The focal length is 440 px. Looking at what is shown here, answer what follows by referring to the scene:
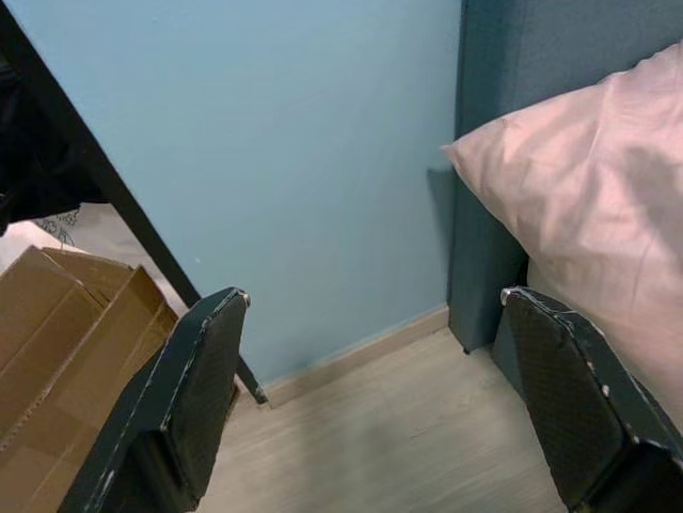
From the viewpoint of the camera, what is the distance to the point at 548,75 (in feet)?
1.484

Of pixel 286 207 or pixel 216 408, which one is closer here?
pixel 216 408

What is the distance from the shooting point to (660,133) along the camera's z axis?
1.328 ft

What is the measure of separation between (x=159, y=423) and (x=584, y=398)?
0.070 meters

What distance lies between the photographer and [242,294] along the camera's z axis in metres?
0.108

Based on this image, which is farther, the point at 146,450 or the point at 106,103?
the point at 106,103

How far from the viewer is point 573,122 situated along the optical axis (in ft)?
1.424

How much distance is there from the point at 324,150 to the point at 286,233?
12.8 centimetres

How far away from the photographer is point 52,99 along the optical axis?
378mm

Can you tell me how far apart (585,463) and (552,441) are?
11 millimetres

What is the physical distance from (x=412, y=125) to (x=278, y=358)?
47.1cm

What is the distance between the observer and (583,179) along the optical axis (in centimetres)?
40.9

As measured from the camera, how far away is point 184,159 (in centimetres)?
46.7

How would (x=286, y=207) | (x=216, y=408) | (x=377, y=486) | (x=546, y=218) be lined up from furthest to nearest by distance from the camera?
(x=377, y=486) > (x=286, y=207) > (x=546, y=218) > (x=216, y=408)

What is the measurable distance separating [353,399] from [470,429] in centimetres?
22.2

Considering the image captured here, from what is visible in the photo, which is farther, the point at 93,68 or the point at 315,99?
the point at 315,99

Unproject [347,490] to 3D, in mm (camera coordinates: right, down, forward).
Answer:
(2, 416, 763)

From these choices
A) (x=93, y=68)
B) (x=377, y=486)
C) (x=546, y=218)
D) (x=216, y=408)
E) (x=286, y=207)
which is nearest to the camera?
(x=216, y=408)

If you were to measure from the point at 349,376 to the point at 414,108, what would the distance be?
54.7 cm

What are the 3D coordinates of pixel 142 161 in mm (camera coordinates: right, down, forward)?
(-213, -97, 451)

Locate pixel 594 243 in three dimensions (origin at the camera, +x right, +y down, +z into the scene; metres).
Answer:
(0.227, -0.011, 0.395)

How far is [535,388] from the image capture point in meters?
0.094

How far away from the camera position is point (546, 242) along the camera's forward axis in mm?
438
